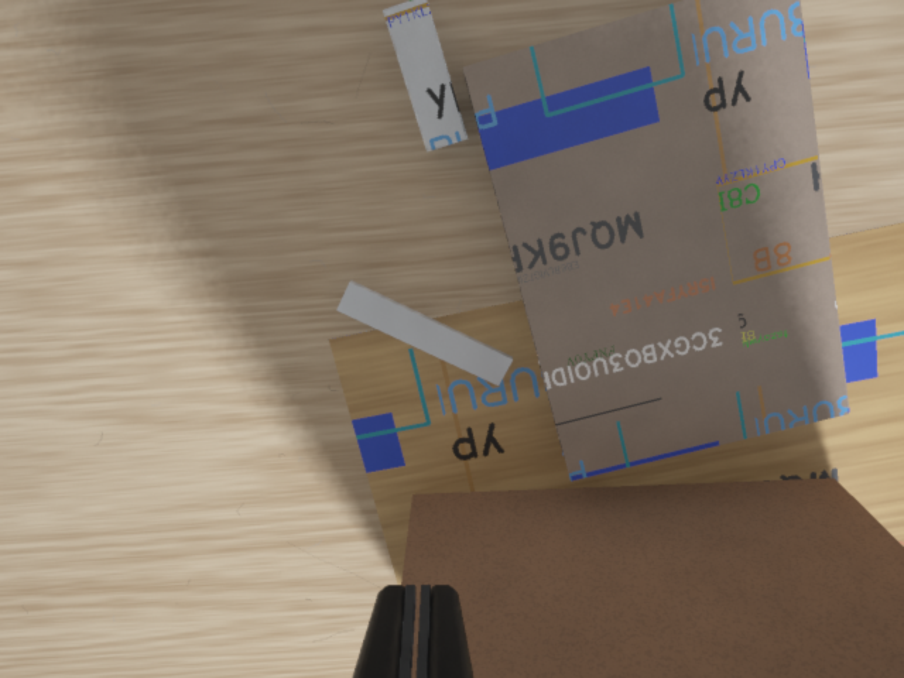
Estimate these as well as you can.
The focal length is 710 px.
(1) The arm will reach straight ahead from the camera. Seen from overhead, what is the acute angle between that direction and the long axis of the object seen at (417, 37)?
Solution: 19°
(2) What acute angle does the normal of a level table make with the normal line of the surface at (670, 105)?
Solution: 0°
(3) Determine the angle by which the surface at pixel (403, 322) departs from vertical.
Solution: 90°
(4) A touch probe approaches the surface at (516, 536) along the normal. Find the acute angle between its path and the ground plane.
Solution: 0°
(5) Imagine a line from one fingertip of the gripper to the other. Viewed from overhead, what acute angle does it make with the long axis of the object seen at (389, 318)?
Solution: 26°
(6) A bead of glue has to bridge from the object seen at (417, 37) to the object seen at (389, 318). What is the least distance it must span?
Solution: 6.5 centimeters
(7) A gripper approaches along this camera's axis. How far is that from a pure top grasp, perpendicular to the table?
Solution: 18°
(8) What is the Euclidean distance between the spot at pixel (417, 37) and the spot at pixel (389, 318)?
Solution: 11.5 centimeters
